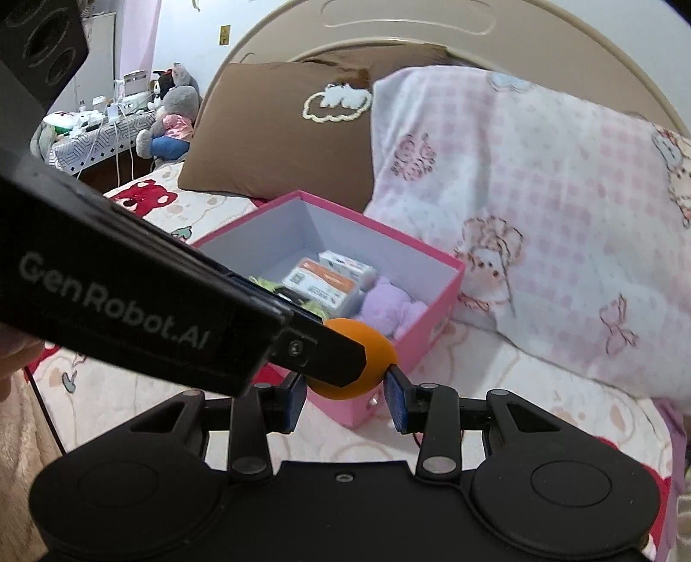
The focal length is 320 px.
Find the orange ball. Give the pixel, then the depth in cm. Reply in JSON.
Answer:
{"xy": [376, 359], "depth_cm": 13.4}

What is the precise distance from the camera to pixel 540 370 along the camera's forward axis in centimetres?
36.0

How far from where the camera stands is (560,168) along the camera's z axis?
32.6 centimetres

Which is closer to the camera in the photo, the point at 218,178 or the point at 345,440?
the point at 345,440

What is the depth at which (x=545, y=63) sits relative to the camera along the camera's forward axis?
0.334 meters

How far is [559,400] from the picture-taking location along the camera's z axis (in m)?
0.325

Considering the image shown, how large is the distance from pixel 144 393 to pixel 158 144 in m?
1.113

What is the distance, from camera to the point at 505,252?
0.379 m

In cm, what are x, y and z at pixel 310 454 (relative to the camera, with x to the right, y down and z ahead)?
(-3.3, 15.4, 29.4)

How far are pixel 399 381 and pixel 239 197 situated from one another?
2.288ft

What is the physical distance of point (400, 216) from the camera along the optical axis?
43.9 cm

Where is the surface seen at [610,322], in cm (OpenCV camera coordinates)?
(33.8, 2.9, 30.5)

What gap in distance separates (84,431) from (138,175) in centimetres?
125.1

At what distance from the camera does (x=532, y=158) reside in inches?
13.59

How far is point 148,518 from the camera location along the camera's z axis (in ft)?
0.118

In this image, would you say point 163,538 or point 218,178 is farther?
point 218,178

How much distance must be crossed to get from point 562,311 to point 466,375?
153 millimetres

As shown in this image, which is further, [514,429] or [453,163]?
[453,163]
